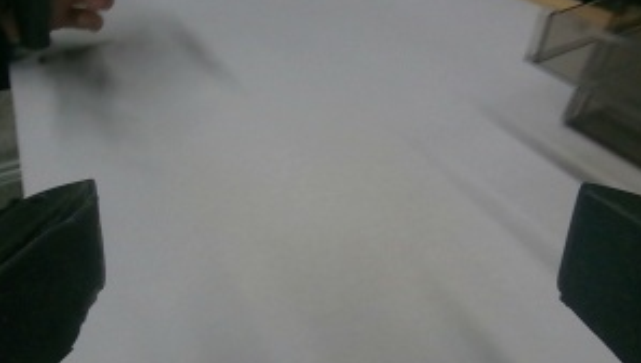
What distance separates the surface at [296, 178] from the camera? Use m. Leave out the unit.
0.289

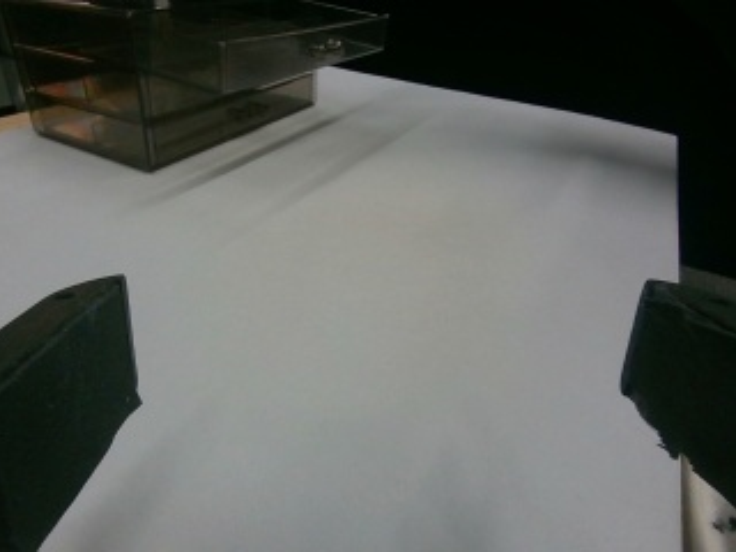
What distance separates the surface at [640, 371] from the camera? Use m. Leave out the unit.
0.089

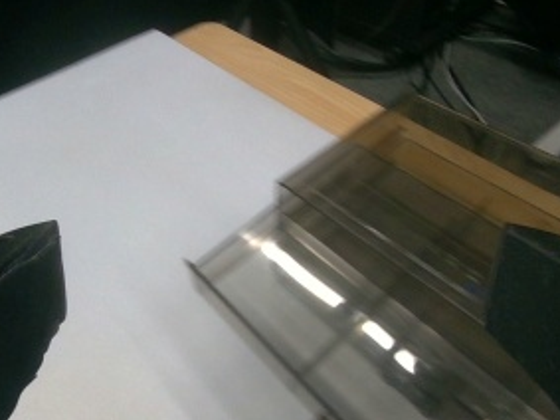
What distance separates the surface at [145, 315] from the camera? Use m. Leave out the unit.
0.302

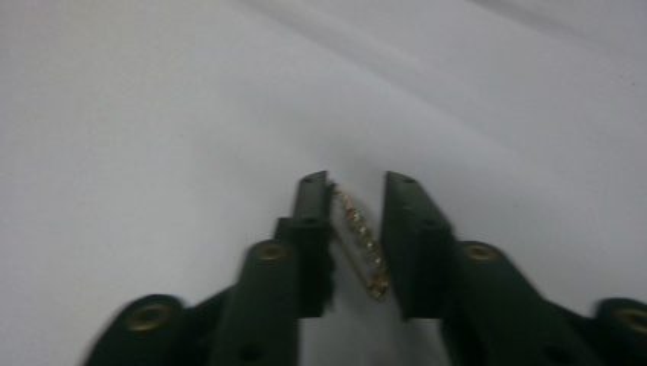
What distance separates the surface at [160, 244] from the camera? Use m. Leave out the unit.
0.114

